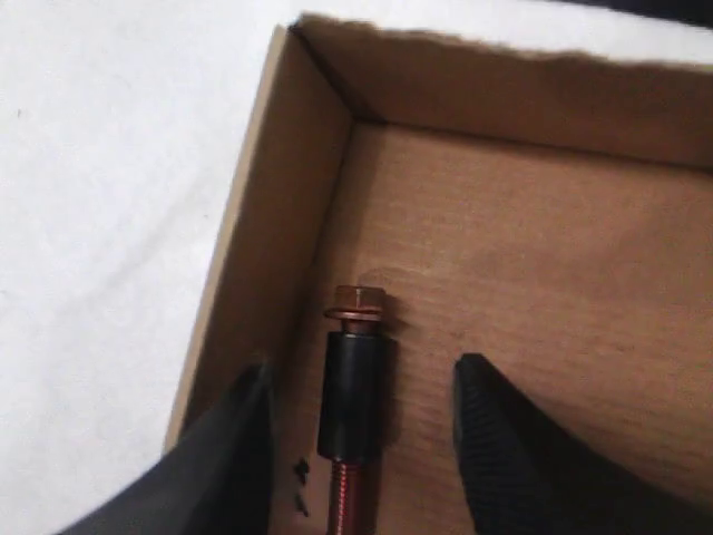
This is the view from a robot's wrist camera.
**Question:** Report the depth value at point <304, 490>. Measure in meters. Roughly is fine. Tell me briefly.
**Answer:** Roughly 0.17 m.

**Question:** Give me the range from the camera to point <46, 272>. Measure in meters. Roughly is fine. Tell me briefly.
**Answer:** About 0.23 m.

**Question:** How far does the camera sit from point <139, 511>? Measure in meters. Roughly is fine. Tell me briefly.
**Answer:** Roughly 0.07 m from the viewpoint.

